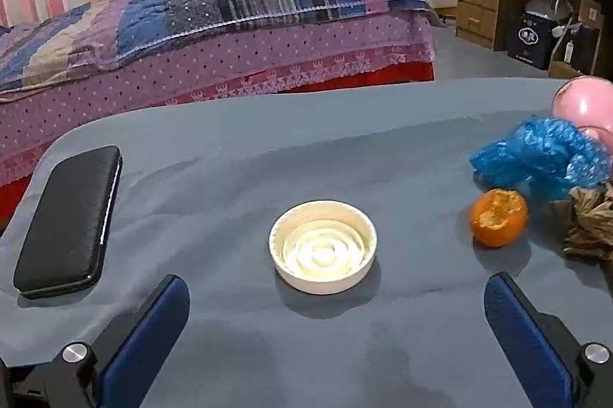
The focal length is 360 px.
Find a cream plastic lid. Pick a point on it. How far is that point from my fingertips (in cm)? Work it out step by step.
Where the fingertips would meet: pixel (333, 271), depth ~ 13.1 cm
Cream plastic lid: pixel (323, 244), depth ~ 20.7 cm
Forward = object depth - fingertip depth = 20.7 - 13.1 = 7.6 cm
Right of the fingertips ~ -0.6 cm
Down from the fingertips ~ 0.4 cm
Total distance = sqrt(forward**2 + right**2 + down**2) = sqrt(7.6**2 + (-0.6)**2 + 0.4**2) = 7.6 cm
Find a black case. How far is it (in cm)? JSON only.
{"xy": [65, 239], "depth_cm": 20.8}
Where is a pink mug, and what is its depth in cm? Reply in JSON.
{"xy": [586, 101], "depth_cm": 23.8}
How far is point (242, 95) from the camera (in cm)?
103.7
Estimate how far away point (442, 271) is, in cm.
20.2
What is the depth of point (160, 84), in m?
0.907
